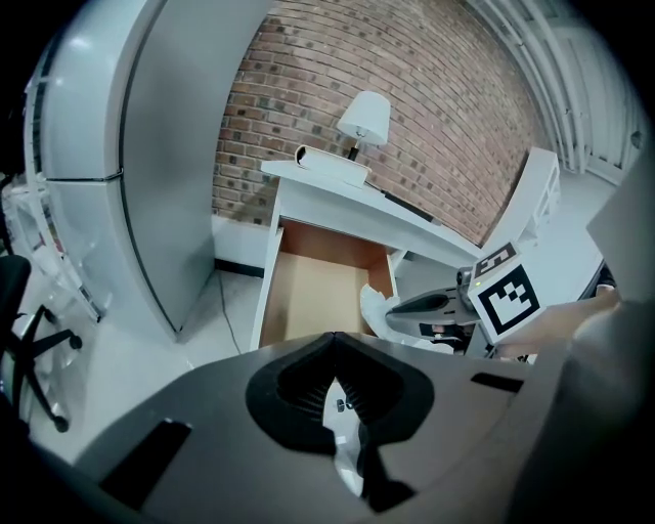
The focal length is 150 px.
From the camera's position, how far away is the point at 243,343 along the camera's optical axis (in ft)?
2.01

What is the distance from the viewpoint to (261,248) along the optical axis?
86.1 centimetres

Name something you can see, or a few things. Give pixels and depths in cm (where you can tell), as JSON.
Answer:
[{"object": "lamp", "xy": [363, 115]}, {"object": "drawer", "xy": [313, 298], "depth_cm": 37.5}]

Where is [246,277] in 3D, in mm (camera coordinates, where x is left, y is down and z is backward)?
(529, 112, -915)

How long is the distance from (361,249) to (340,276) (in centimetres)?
10.1

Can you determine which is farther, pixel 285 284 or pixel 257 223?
pixel 257 223

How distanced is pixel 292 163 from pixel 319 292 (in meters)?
0.31

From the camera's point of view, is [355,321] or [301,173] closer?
[301,173]

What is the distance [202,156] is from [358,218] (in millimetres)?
651

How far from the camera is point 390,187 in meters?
0.80

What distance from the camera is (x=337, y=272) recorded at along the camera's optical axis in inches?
17.20

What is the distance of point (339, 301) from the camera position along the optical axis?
394 mm

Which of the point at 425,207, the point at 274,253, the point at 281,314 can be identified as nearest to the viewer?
the point at 274,253

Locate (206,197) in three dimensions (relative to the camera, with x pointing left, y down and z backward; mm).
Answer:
(570, -295, -578)

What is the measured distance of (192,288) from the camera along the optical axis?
1.992 ft

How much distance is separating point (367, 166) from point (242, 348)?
107.9 centimetres

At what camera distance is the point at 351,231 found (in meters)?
0.32

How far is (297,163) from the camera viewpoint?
28.1cm
